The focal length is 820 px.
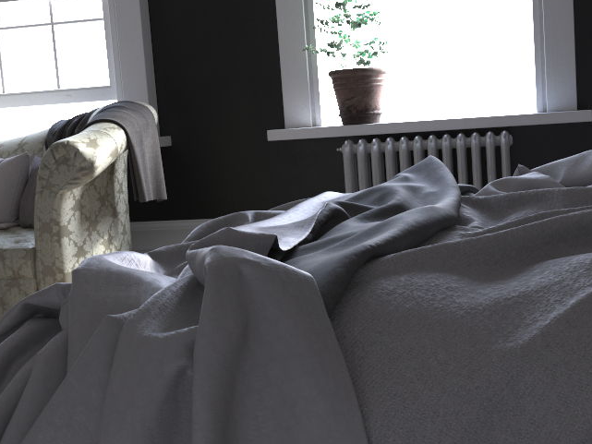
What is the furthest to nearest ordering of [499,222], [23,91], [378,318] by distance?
[23,91] → [499,222] → [378,318]

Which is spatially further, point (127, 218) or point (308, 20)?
point (308, 20)

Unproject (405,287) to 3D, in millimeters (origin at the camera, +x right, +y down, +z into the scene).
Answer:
(186, 111, 1379)

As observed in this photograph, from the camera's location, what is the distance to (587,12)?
4867mm

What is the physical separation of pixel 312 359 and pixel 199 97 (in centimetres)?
457

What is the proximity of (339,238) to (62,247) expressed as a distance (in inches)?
106

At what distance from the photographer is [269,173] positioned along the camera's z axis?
5.55 meters

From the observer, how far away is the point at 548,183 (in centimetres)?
234

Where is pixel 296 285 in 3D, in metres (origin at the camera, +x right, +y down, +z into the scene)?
(0.00, 0.10, 1.28)

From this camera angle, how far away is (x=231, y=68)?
5.52m

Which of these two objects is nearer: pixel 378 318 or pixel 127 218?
pixel 378 318

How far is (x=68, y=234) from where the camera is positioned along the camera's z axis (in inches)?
164

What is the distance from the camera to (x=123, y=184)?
4.75m

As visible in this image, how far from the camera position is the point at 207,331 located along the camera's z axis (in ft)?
3.91

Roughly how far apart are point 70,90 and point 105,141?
1816mm

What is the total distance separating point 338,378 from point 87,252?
3332 mm

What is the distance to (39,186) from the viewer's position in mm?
4125

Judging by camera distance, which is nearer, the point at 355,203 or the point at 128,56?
the point at 355,203

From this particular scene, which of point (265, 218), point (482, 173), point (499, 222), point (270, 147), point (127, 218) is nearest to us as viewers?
point (499, 222)

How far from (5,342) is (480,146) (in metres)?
3.83

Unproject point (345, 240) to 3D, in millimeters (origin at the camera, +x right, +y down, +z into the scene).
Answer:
(103, 38, 1679)

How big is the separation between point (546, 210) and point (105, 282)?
1.13 m

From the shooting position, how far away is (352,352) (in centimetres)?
127
